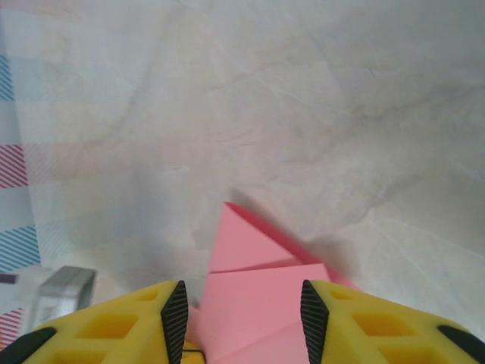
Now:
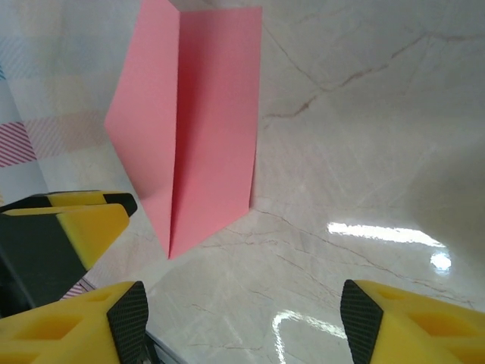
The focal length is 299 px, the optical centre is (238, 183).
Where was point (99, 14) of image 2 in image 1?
[166, 159]
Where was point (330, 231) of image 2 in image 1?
out of view
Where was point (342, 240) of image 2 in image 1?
out of view
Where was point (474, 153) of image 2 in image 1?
out of view
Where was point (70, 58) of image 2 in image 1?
[113, 157]
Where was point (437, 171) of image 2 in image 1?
out of view
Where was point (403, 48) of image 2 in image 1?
out of view
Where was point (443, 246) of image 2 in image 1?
out of view
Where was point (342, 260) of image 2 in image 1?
out of view
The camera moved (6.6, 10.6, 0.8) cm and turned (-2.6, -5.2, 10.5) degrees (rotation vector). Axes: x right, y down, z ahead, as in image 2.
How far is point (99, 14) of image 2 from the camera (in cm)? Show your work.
Same point in image 1: (166, 159)
Lens distortion: small
Corrected for the turn = (166, 159) rotated by (2.6, 5.2, -10.5) degrees = (189, 157)
Parallax in y = 157 - 14 = 143 px
Pixels from centre = 157 - 183 = -26 px
Depth = (focal length * move down - pixels from centre * move ahead) / parallax = (299 * 10.6 - (-26) * 0.8) / 143 = (3169.4 - (-20.8)) / 143 = 3190.2 / 143 = 22.3 cm
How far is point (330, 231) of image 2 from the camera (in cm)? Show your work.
Same point in image 1: out of view, so can't triangulate
Estimated depth: about 13.1 cm
